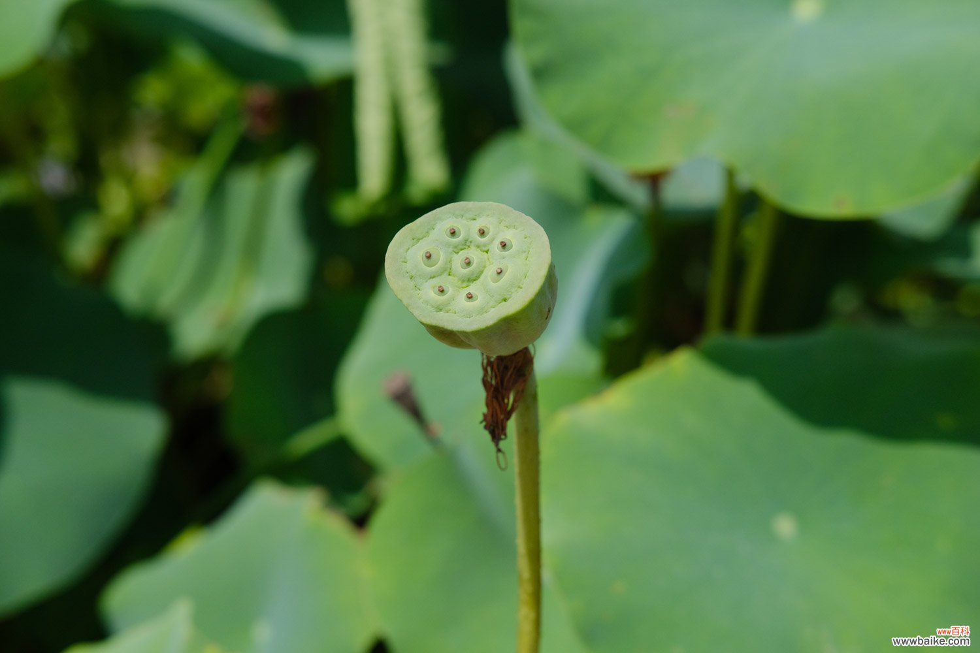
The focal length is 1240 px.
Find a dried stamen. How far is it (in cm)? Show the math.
Location: (504, 390)
Endpoints: (498, 463), (513, 353)
Span in pixels = √((513 - 498)² + (463 - 353)²) = 111 px
Actual span ≈ 5.4 cm
Distance from the camera = focal length × actual span / span in pixels = 1240 × 5.4 / 111 = 60.3 cm
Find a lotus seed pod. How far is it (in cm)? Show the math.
Location: (474, 276)
Endpoints: (392, 239), (553, 309)
Span in pixels = √((553 - 392)² + (309 - 239)²) = 176 px
Actual span ≈ 8.1 cm
Distance from the camera = focal length × actual span / span in pixels = 1240 × 8.1 / 176 = 57.1 cm
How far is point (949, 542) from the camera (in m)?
0.872
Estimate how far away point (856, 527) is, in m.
0.893
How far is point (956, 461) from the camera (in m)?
0.907
